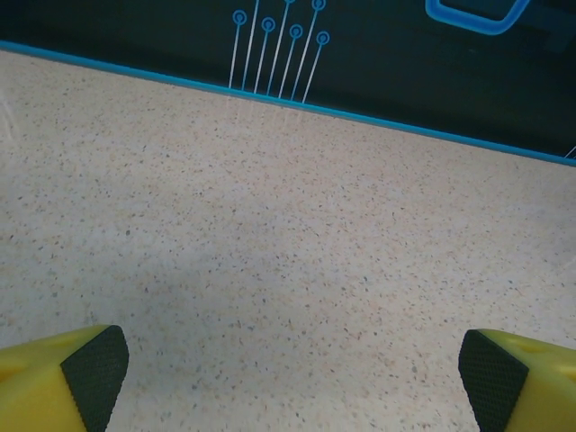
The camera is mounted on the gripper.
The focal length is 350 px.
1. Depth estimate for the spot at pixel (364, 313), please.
The spot at pixel (364, 313) lies at roughly 29.7 cm from the camera.
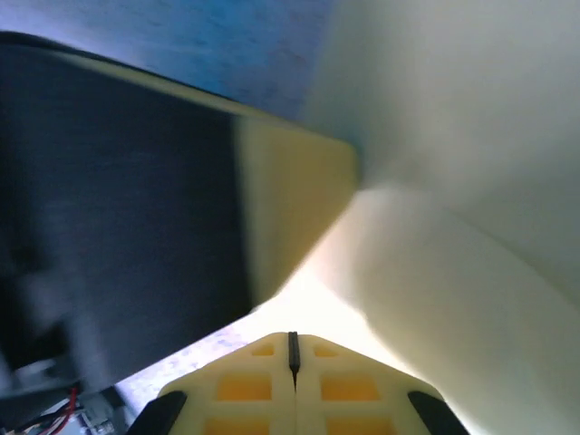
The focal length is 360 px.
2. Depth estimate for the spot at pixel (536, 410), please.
The spot at pixel (536, 410) lies at roughly 7.9 cm from the camera.
